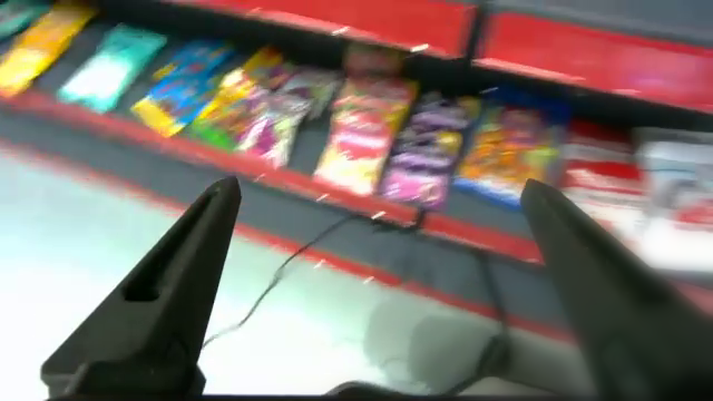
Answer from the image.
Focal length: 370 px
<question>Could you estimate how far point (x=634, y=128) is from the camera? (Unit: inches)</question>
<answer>25.6 in, roughly.</answer>
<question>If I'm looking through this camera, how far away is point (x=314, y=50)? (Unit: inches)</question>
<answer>31.5 in or so.</answer>
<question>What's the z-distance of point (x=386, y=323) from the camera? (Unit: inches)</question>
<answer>About 39.7 in from the camera.</answer>
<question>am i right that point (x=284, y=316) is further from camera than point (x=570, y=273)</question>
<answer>Yep</answer>
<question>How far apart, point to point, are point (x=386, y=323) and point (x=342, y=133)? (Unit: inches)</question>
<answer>That's roughly 22.8 in.</answer>
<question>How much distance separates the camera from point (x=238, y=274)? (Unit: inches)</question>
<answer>That's 42.3 in.</answer>
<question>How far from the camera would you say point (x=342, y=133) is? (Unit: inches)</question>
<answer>26.3 in from the camera.</answer>
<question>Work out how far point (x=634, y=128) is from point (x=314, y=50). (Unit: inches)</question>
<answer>Approximately 25.3 in.</answer>
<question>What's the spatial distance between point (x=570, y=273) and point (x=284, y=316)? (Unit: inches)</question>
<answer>Somewhere around 39.9 in.</answer>
